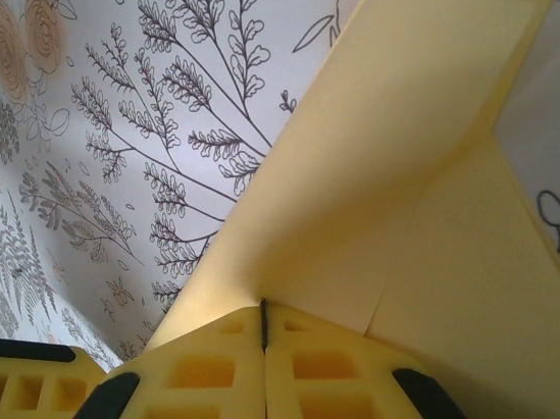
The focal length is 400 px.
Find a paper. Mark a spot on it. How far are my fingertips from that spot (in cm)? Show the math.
Where the fingertips would meet: pixel (265, 325), depth ≈ 9.3 cm
Paper: pixel (405, 92), depth ≈ 5.7 cm
Forward = object depth − fingertip depth = 5.7 − 9.3 = -3.6 cm
Right of the fingertips ≈ 2.0 cm
Down from the fingertips ≈ -4.7 cm
Straight-line distance = √(forward² + right² + down²) = √((-3.6)² + 2.0² + (-4.7)²) = 6.2 cm
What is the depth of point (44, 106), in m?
0.151
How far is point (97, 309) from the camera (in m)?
0.169
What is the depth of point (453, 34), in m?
0.051
